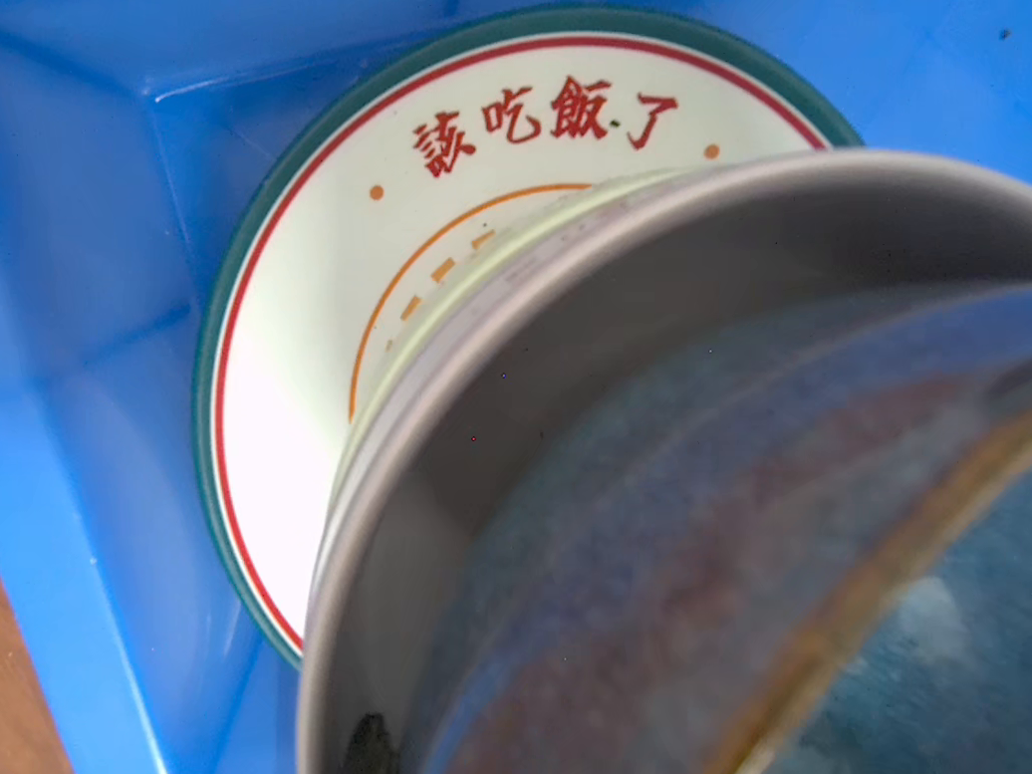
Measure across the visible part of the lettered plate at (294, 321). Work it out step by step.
Real size: about 16.8 cm
Opposite edges: (202, 487), (702, 26)
Size in the image = sqrt((702 - 202)^2 + (487 - 26)^2) = 680 px
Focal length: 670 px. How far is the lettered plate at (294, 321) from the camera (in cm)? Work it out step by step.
Depth = focal length * real size / size in the image = 670 * 16.8 / 680 = 16.6 cm
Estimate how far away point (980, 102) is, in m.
0.218
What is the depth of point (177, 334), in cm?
18.8
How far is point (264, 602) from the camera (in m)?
0.188
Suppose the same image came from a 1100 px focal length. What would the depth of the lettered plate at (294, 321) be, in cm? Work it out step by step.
Depth = focal length * real size / size in the image = 1100 * 16.8 / 680 = 27.2 cm
